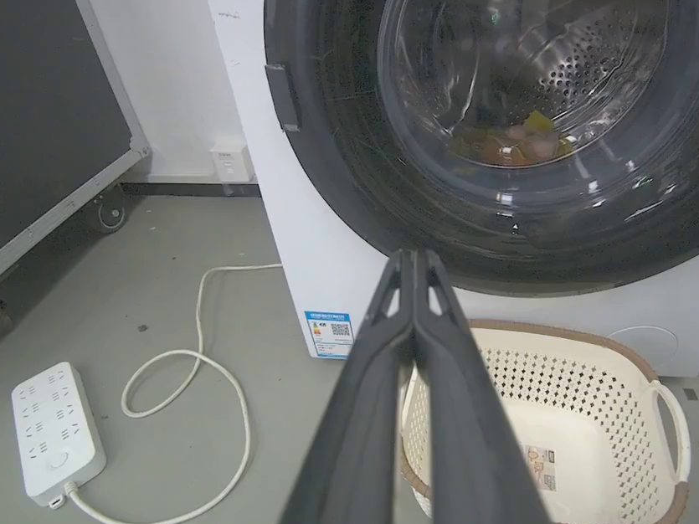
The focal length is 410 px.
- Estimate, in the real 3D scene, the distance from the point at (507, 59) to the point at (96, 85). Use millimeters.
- About 1023 mm
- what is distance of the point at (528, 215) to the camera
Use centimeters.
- About 43.1 cm
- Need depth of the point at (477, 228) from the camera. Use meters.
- About 0.443 m
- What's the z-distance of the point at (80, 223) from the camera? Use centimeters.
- About 118.1 cm
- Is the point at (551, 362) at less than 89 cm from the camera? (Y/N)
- Y
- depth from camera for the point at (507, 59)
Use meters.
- About 0.380 m
